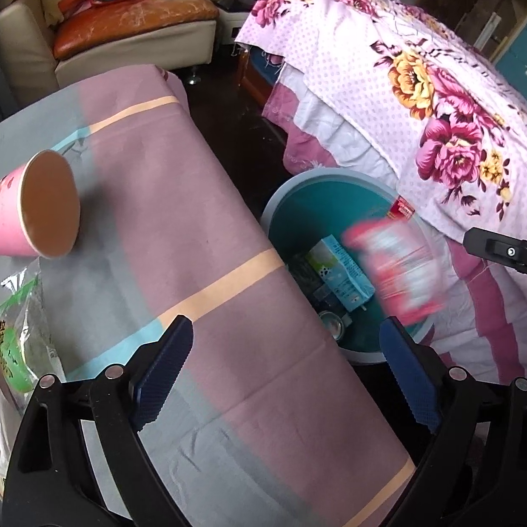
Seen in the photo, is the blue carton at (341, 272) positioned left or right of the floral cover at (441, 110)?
left
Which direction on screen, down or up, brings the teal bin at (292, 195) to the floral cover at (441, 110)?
up
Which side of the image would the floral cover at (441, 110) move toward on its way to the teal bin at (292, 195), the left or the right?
left
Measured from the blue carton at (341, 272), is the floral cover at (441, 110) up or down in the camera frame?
up
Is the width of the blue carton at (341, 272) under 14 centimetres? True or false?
true
